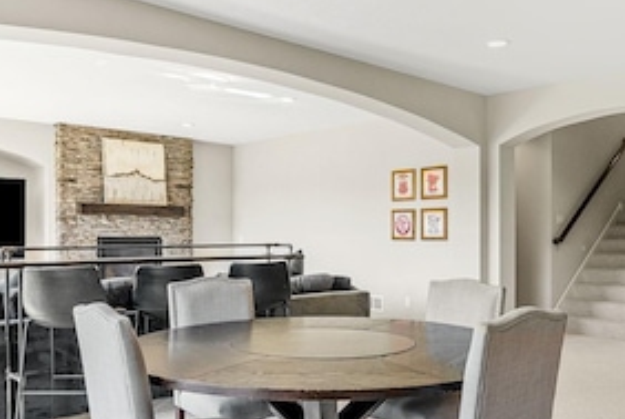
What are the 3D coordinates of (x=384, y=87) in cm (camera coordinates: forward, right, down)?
(513, 58, -94)

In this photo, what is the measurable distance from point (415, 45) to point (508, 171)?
213cm

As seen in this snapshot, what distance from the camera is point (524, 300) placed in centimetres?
731

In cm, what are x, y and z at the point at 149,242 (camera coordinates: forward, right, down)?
(887, -216, 47)

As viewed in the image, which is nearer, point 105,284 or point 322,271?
point 105,284

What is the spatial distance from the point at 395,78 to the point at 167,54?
1991 mm

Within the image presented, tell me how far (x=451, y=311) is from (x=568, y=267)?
16.3 ft

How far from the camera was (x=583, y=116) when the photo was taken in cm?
542

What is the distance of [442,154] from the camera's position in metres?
6.87

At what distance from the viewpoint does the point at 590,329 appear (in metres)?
6.78

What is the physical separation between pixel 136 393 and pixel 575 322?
6.29 metres

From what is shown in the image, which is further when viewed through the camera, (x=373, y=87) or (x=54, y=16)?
(x=373, y=87)

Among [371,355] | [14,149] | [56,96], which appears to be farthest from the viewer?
[14,149]

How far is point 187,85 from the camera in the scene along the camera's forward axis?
611cm

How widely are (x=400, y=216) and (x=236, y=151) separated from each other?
11.3 feet

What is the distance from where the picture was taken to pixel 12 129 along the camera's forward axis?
805cm

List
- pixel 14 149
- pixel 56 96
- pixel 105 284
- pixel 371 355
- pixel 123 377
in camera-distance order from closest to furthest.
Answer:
pixel 123 377 → pixel 371 355 → pixel 105 284 → pixel 56 96 → pixel 14 149

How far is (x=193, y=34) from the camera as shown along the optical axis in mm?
4003

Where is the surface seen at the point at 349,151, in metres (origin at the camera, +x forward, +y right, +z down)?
(8.08, 0.48, -0.69)

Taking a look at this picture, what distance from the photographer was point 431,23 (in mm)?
4041

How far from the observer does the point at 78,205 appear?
8361 mm

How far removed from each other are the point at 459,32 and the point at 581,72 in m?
1.50

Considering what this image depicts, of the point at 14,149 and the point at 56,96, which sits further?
the point at 14,149
